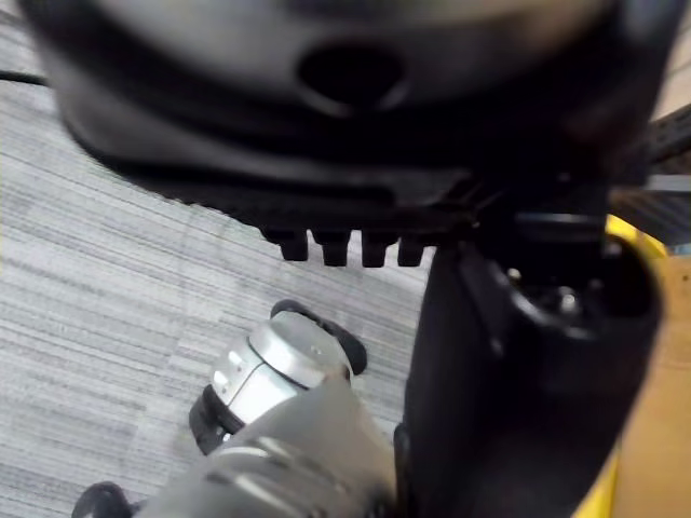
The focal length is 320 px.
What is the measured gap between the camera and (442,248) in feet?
0.266

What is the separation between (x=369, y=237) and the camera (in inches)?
4.19

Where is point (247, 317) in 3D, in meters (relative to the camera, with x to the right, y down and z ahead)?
(-0.200, 0.072, 0.579)

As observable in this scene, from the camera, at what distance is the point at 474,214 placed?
0.069m

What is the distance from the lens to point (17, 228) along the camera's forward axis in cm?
49.9

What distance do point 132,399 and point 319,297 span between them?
0.346 metres

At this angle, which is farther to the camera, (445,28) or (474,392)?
(474,392)

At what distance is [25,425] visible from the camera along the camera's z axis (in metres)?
0.491

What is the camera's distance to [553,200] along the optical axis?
63mm

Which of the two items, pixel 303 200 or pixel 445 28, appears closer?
pixel 445 28

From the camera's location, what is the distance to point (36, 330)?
0.501 m

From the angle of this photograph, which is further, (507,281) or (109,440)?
(109,440)

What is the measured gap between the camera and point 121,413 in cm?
52.6

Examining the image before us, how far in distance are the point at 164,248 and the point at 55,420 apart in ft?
1.026

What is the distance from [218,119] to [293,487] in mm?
87

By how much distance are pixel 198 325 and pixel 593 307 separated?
1.962 feet

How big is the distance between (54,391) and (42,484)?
0.480 feet

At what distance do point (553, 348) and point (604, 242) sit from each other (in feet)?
0.093

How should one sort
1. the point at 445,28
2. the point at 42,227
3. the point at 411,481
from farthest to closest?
the point at 42,227
the point at 411,481
the point at 445,28

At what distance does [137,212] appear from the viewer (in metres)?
0.542

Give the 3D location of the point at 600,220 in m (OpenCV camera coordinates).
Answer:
(0.047, -0.011, 0.063)

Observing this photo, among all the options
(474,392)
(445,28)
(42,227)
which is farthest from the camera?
(42,227)

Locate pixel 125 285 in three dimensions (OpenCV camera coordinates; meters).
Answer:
(-0.385, 0.012, 0.534)
